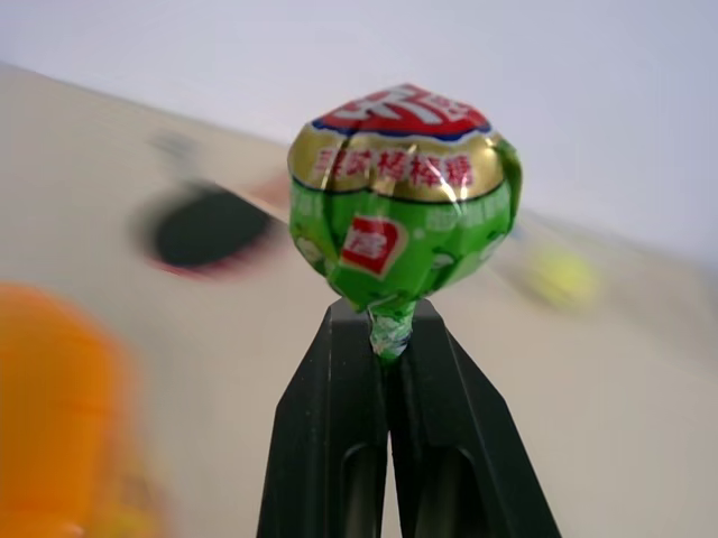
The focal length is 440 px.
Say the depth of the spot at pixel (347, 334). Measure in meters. About 0.073 meters.
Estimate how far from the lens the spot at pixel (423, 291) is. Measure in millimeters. About 63 millimeters.
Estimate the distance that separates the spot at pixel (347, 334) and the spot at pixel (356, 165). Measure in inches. About 1.1 inches.
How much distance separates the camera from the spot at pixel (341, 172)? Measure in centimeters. About 6.1 centimeters.
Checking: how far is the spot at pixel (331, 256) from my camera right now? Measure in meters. About 0.063 meters.
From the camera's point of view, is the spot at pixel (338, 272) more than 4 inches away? No.
